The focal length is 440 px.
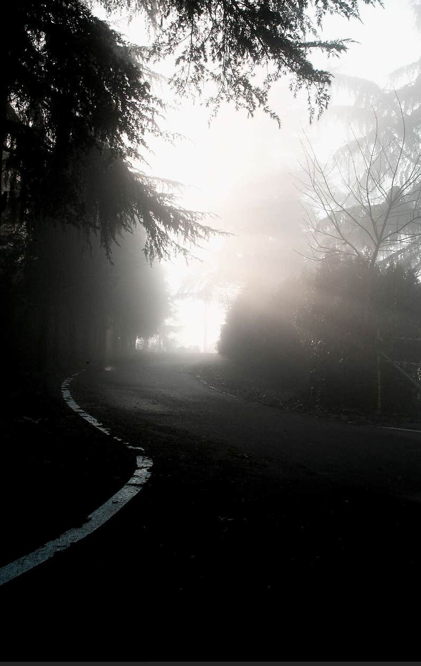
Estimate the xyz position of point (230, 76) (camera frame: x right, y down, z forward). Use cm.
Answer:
(36, -471, 812)

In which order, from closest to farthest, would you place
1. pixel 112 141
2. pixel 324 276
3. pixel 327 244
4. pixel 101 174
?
pixel 112 141
pixel 101 174
pixel 324 276
pixel 327 244

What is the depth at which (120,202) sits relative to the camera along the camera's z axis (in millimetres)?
12293

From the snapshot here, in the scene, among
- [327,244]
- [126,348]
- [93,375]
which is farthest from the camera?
[126,348]

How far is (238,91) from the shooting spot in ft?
27.2

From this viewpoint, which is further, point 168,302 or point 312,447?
point 168,302

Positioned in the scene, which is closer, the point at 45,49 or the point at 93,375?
the point at 45,49

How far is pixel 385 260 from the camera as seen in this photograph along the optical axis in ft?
58.4

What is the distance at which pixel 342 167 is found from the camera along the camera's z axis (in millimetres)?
26923

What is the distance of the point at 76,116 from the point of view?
8836mm

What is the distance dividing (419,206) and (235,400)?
56.6 feet

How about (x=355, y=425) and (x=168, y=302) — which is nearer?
(x=355, y=425)

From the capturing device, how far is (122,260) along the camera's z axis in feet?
107

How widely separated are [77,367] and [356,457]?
18.9 meters

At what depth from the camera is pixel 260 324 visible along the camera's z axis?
69.8 feet

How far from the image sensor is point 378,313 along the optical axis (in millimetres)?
13434

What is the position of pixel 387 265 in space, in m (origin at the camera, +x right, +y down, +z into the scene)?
(6.38, -2.43, 15.98)

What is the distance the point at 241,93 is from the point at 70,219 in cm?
489

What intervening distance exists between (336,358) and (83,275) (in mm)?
17143

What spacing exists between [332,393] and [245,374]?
29.0 feet

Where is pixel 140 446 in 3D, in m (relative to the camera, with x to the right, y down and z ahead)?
(-1.04, 1.69, 6.59)

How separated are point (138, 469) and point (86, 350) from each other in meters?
27.3

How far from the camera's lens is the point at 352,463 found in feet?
20.8
